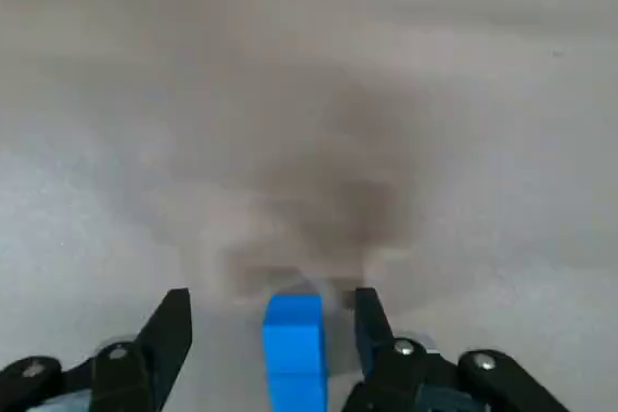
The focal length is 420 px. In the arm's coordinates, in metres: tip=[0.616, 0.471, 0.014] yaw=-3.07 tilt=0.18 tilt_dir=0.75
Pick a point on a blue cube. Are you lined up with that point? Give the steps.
Blue cube: at (294, 340)
Spot straight below the gripper: (275, 300)
Gap right in the image ≈ 0.010 m
Gap up in the image ≈ -0.003 m
Image right, in the arm's axes = (cos(yaw), sin(yaw)) = (cos(-3.07), sin(-3.07)) = (-0.997, -0.072)
Image up, in the arm's axes = (-sin(yaw), cos(yaw)) = (0.072, -0.997)
Move = gap right * image right + gap up * image up = 0.010 * (-0.997, -0.072) + (-0.003) * (0.072, -0.997) = (-0.010, 0.002) m
New position = tip + move = (0.616, 0.471) + (-0.010, 0.002) = (0.606, 0.473) m
Distance to move = sqrt((-0.010)^2 + 0.002^2) = 0.010 m
Lined up (within 0.02 m)? 0.010 < 0.02, so yes
